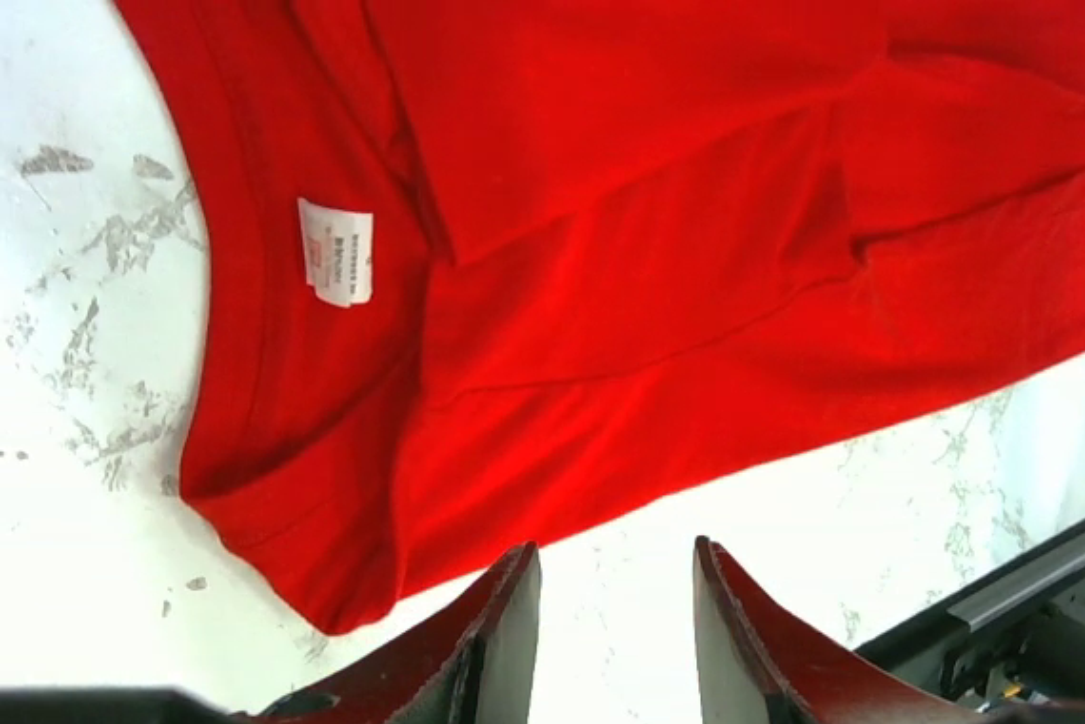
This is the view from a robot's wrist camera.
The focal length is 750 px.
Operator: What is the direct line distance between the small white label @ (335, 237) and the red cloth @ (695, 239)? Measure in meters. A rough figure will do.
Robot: About 0.13 meters, straight-line.
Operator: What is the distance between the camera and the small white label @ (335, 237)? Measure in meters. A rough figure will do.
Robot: That's 0.20 meters.
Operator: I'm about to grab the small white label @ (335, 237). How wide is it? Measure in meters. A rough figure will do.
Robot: About 0.02 meters, judging by the image.
